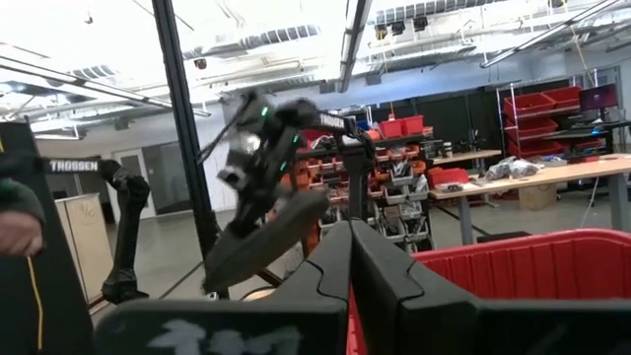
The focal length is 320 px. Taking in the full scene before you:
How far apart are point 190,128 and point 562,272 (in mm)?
796

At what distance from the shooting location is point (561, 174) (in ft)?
7.687

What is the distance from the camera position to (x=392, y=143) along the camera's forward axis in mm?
2418

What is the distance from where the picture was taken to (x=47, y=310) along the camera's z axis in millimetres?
2154

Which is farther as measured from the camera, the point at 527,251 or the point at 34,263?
the point at 34,263

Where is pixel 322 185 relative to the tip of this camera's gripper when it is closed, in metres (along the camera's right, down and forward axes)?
(0.043, 0.034, 2.636)

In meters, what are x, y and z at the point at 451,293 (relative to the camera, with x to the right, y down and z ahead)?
(0.025, 0.021, 0.058)

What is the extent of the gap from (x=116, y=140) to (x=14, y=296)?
3.928 m

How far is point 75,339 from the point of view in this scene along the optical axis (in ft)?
7.545

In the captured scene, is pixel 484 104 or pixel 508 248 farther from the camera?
pixel 484 104

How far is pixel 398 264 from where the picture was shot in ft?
0.233

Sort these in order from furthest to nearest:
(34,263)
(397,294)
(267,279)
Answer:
(34,263)
(267,279)
(397,294)

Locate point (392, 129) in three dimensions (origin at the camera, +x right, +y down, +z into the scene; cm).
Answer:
(58.0, -38.1, 242.4)

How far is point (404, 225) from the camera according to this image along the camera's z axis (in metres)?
2.492

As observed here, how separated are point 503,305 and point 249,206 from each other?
0.541m

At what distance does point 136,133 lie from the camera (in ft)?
17.528

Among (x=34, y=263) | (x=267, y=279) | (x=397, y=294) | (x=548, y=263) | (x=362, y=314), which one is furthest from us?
(x=34, y=263)

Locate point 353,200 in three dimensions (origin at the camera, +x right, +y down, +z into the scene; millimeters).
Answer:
(92, 52, 801)

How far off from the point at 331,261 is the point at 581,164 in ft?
10.760

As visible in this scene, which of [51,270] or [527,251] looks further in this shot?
[51,270]

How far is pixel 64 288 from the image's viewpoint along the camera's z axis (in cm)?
229.3

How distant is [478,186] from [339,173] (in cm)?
105.8

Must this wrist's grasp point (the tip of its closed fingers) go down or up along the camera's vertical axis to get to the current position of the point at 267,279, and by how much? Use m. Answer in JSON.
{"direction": "down", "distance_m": 0.233}

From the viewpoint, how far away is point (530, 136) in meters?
4.410

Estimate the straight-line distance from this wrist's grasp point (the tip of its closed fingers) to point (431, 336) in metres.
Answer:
0.063

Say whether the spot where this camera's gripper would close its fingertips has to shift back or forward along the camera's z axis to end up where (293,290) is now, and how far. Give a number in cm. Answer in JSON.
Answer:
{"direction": "back", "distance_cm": 4.9}

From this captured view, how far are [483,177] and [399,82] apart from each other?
3013 mm
